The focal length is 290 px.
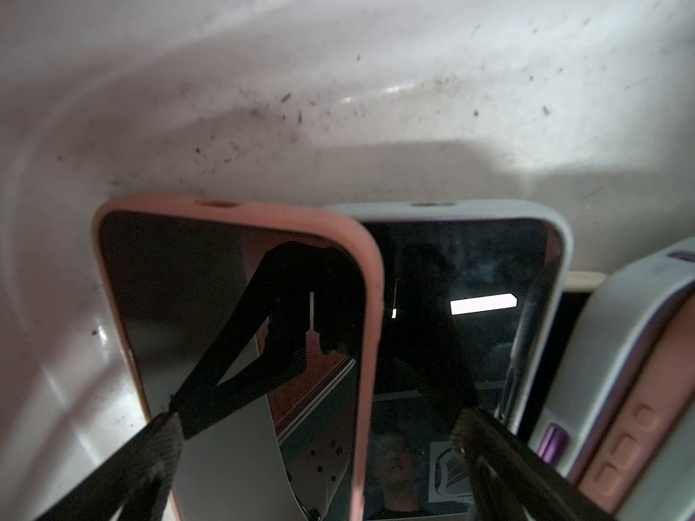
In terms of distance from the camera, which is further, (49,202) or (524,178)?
(524,178)

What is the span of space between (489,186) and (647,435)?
0.084 meters

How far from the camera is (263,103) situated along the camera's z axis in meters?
0.069

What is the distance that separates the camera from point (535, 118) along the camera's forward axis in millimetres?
84

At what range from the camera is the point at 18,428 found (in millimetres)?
70

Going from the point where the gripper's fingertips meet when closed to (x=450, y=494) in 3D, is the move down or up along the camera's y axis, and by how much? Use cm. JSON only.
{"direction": "down", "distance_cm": 2.8}

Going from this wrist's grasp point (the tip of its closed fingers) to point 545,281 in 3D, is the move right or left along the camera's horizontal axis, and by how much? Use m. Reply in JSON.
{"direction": "right", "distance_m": 0.060}

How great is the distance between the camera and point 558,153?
0.089 meters

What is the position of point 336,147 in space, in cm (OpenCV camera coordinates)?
(-0.3, -2.8, 7.8)

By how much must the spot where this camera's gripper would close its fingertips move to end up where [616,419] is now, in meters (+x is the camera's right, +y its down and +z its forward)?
(0.093, -0.003, 0.005)

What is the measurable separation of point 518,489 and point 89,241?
126 millimetres

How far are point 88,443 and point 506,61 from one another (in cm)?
16.3

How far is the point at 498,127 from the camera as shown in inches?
3.28

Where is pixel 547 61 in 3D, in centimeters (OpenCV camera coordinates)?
(4.9, -4.6, 7.7)

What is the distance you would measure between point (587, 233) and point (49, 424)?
175 millimetres

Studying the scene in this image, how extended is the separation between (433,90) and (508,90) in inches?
0.78

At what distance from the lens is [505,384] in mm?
94

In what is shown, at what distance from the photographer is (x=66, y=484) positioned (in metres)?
0.084

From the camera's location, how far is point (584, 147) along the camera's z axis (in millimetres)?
90

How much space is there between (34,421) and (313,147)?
0.106 m

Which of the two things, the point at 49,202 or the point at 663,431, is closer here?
the point at 49,202

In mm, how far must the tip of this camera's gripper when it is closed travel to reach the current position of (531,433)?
68

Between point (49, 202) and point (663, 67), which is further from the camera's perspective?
point (663, 67)

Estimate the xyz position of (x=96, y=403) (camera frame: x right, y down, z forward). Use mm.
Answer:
(-84, 45, 90)

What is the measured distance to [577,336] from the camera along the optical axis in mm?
84
